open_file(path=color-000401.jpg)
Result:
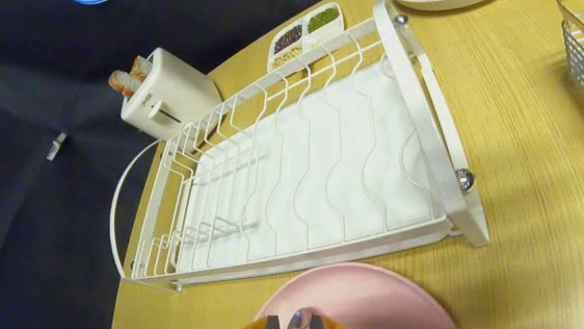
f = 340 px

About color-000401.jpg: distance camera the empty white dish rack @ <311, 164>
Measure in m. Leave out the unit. 0.360
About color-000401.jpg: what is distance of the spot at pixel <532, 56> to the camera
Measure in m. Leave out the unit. 0.247
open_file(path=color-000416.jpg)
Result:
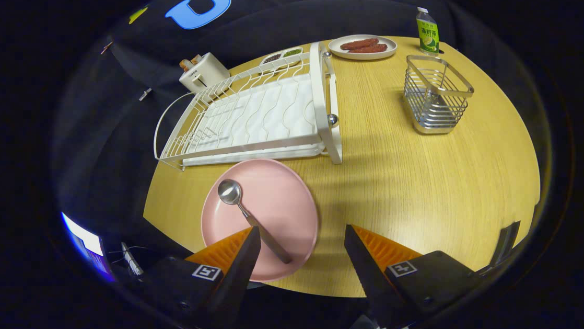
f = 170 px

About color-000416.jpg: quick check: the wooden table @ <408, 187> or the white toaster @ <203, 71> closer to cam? wooden table
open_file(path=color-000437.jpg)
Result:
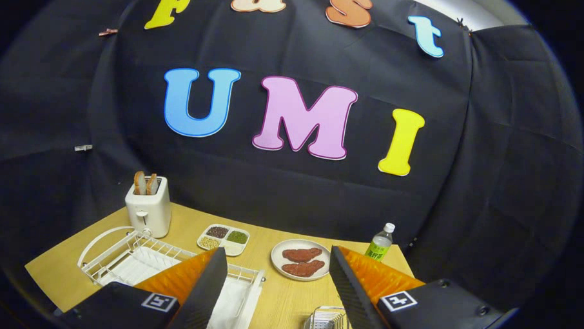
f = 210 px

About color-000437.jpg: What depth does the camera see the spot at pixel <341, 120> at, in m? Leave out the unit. 0.736
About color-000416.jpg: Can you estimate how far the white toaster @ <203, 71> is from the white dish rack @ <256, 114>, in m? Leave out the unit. 0.288
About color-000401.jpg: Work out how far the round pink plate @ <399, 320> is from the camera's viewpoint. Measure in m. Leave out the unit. 0.211
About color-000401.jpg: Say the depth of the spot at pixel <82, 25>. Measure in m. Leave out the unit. 0.653
